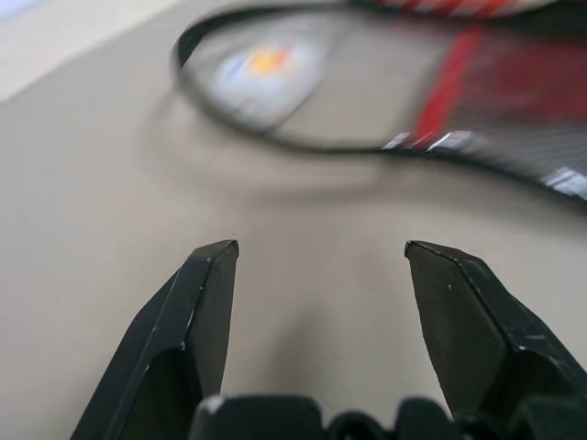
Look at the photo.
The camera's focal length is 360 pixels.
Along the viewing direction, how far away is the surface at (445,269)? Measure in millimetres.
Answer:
80
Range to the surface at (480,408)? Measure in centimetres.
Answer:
6.5
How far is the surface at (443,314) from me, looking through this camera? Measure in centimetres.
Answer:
7.9
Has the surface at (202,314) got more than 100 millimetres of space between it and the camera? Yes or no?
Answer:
No.
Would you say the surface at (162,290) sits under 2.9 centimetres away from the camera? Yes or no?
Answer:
No.
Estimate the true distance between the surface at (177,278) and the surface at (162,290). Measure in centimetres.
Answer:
0.4
